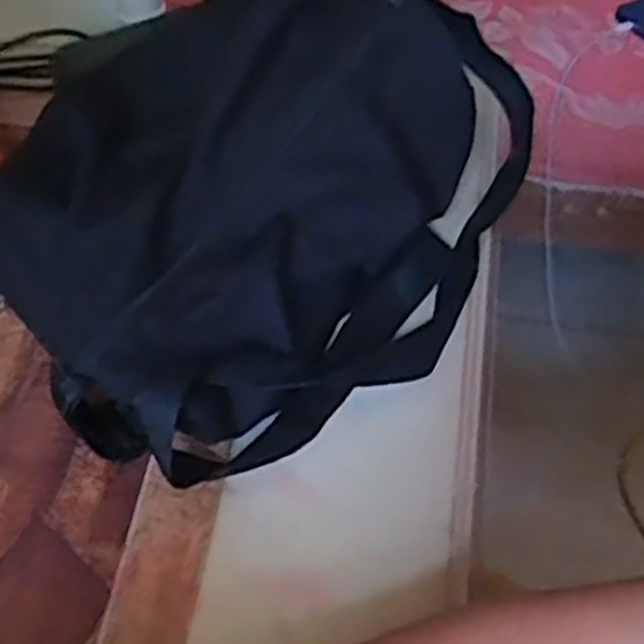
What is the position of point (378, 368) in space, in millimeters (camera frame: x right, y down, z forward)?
(30, 26, 497)

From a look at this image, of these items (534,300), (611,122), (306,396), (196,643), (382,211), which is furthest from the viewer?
(534,300)

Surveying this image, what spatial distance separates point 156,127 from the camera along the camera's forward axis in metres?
0.529

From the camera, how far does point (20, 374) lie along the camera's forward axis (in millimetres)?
515

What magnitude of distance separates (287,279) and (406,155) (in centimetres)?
11.0

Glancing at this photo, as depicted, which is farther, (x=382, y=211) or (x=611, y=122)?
(x=611, y=122)

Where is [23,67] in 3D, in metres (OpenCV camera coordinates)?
(-0.243, -0.207, 0.712)

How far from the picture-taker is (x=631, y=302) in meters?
1.437

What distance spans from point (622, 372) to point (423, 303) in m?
1.050

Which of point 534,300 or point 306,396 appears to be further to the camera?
point 534,300

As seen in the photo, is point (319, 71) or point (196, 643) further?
point (319, 71)

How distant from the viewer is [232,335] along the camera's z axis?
0.487 meters

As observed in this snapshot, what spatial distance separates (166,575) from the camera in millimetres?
437

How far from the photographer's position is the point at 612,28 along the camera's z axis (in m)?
1.344

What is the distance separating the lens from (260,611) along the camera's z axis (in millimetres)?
431

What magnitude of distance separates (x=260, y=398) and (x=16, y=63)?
0.407 meters

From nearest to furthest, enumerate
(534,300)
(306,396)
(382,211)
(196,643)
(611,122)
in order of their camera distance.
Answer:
1. (196,643)
2. (306,396)
3. (382,211)
4. (611,122)
5. (534,300)

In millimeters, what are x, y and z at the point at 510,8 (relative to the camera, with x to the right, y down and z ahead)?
(277, -468, 1385)

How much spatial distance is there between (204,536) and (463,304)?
0.221m

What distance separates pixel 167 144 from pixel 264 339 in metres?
0.131

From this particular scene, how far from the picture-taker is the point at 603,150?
1.219 m

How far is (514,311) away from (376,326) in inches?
37.31

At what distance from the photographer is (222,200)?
20.24 inches
